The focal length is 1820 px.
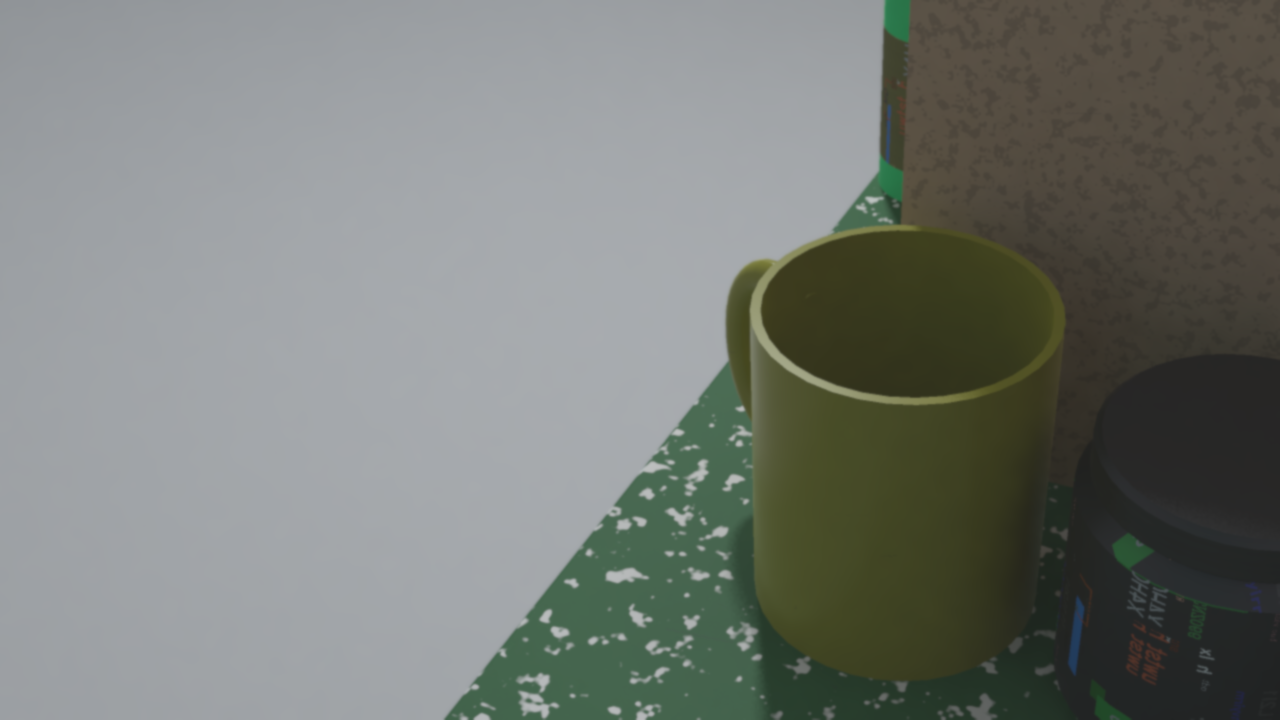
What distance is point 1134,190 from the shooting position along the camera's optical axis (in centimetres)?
54.5

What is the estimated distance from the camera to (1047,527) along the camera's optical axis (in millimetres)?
604

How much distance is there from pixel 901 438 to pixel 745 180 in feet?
5.618

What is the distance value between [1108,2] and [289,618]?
1.242m

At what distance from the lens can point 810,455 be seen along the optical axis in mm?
514

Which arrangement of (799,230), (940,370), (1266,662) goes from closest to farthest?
(1266,662) < (940,370) < (799,230)

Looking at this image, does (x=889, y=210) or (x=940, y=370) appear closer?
(x=940, y=370)

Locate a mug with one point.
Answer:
(897, 483)

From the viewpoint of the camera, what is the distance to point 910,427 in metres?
0.493

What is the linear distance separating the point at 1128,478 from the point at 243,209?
1.833 m

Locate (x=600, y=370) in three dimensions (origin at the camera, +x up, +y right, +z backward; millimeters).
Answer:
(-11, -41, -1899)

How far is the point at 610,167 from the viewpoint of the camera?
2.232 meters

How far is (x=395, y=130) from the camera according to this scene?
91.86 inches

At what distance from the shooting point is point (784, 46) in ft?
8.093

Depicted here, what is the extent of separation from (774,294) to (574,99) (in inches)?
73.32

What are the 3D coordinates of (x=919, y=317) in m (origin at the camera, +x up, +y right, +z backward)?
(0.013, 0.088, -0.576)

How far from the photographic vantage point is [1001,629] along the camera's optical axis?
21.77 inches

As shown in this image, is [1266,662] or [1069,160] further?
[1069,160]
